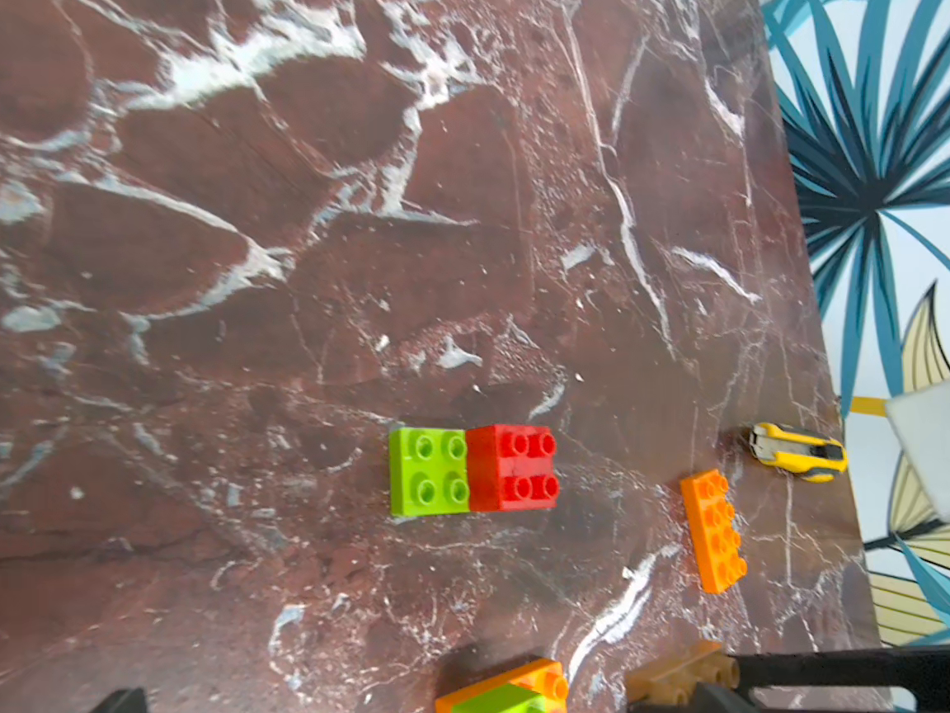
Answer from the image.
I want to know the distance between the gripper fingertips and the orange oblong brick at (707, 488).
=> Approximately 11.6 in.
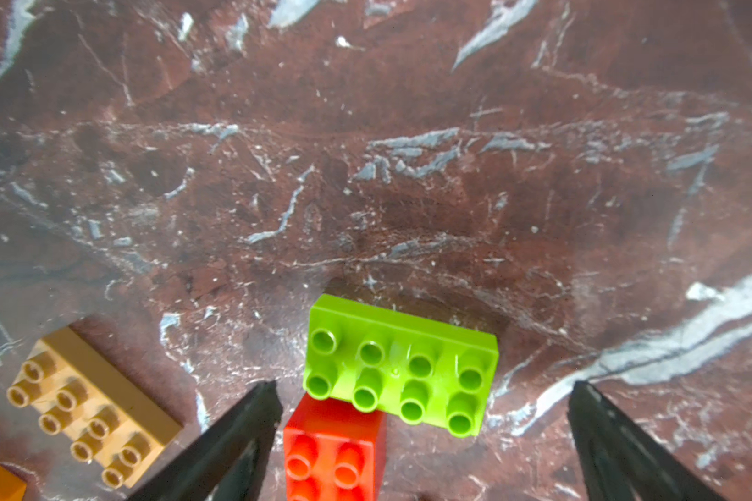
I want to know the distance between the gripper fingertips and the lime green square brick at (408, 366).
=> Approximately 0.4 in.
